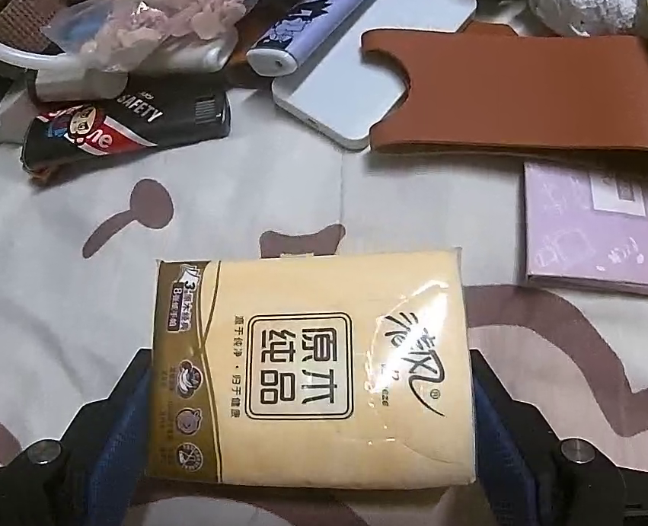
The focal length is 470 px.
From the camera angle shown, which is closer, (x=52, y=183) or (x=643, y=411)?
(x=643, y=411)

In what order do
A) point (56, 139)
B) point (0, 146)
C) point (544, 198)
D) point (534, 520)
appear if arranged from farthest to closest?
1. point (0, 146)
2. point (56, 139)
3. point (544, 198)
4. point (534, 520)

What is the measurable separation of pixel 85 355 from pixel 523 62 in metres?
0.161

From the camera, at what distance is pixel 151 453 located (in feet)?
0.308

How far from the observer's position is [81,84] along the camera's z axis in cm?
14.3

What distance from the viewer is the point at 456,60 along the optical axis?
0.132 m

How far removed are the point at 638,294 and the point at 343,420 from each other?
0.295ft

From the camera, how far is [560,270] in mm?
114

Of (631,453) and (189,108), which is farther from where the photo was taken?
(189,108)

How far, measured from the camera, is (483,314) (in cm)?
11.8

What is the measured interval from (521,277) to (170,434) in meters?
0.097

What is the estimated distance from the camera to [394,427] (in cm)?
9.0

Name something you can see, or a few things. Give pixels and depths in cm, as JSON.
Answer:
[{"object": "yellow tissue pack", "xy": [307, 367], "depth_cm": 9.6}]

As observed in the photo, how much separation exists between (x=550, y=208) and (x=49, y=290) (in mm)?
158

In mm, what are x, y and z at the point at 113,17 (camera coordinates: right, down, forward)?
(-71, -82, 131)

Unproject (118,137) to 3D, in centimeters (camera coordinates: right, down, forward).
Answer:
(-7.0, -4.2, 14.6)

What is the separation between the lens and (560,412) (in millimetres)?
105

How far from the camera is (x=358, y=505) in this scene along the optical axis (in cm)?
10.3
